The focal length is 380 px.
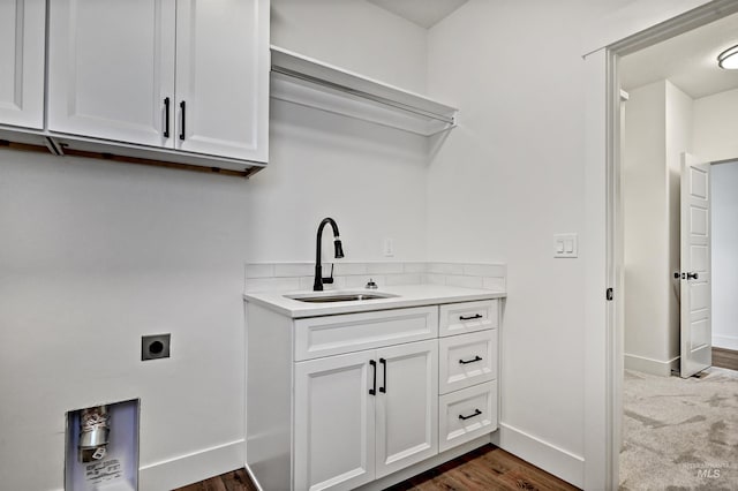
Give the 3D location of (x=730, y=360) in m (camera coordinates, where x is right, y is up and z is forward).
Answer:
(3.70, -1.18, 3.90)

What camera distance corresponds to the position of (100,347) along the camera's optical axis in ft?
5.32

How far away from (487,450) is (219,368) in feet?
4.97

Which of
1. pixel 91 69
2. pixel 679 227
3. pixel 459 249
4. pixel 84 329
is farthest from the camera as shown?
pixel 679 227

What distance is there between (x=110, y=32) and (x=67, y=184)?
636 millimetres

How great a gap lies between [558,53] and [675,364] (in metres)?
3.18

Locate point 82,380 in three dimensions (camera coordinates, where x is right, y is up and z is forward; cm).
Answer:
(-119, -56, 158)

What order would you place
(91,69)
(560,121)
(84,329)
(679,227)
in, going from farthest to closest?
1. (679,227)
2. (560,121)
3. (84,329)
4. (91,69)

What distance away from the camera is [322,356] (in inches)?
58.9

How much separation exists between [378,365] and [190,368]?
918 millimetres

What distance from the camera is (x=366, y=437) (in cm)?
162

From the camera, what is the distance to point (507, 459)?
203cm

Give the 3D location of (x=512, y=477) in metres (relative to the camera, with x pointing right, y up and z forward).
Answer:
(0.70, -1.13, 1.85)

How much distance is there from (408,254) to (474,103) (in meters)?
1.05

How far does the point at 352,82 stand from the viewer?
2072 mm

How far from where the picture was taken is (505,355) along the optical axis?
2.16 meters

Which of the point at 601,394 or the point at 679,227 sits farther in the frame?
the point at 679,227

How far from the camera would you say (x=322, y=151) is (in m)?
2.24

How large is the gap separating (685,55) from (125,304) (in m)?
4.20

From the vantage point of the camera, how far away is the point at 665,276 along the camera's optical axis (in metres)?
3.41

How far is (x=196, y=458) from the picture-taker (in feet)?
5.94

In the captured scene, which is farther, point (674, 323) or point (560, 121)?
point (674, 323)

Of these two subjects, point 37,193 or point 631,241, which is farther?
point 631,241
